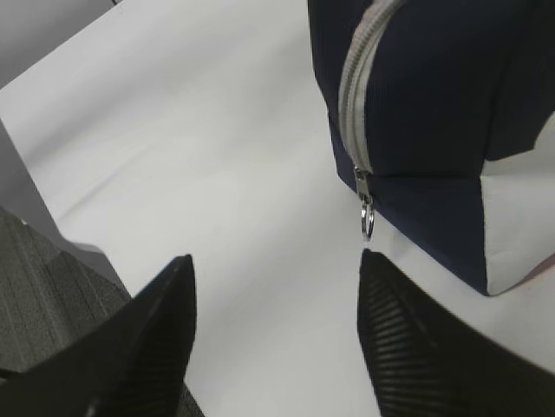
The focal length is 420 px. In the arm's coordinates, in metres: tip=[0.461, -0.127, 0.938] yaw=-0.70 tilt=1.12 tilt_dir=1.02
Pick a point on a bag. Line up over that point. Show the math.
Bag: at (438, 89)
Going straight down, the gripper lands at: (353, 410)
Offset right in the image ≈ 0.062 m
Offset up in the image ≈ 0.072 m
Image right, in the arm's axes = (cos(yaw), sin(yaw)) = (cos(-0.70), sin(-0.70)) = (0.765, -0.644)
Image up, in the arm's axes = (-sin(yaw), cos(yaw)) = (0.644, 0.765)
Move = offset right * image right + offset up * image up = 0.062 * (0.765, -0.644) + 0.072 * (0.644, 0.765) = (0.094, 0.015) m
New position = tip + move = (0.461, -0.127) + (0.094, 0.015) = (0.555, -0.112) m
Distance to move = sqrt(0.094^2 + 0.015^2) = 0.095 m
Lined up before moving (within 0.02 m)? 0.095 >= 0.02, so no
